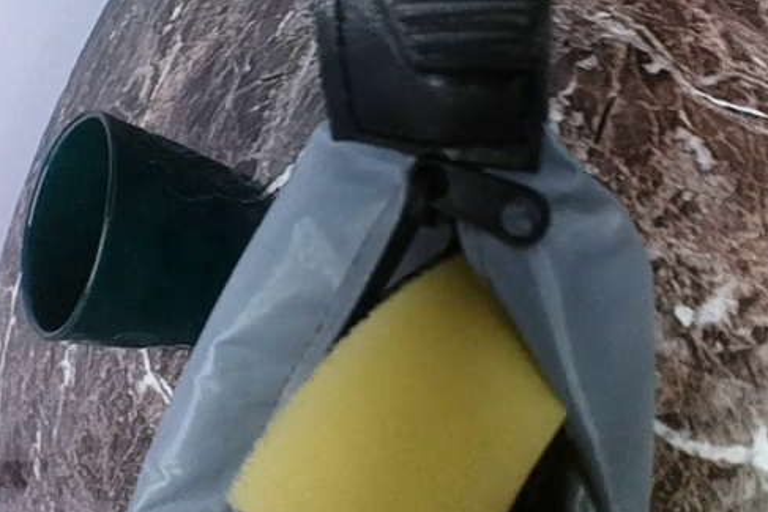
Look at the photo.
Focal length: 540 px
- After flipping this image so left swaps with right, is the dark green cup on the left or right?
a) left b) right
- b
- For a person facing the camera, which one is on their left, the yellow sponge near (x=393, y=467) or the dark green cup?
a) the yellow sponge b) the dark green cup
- a
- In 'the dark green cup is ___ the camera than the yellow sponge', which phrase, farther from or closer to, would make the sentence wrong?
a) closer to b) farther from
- a
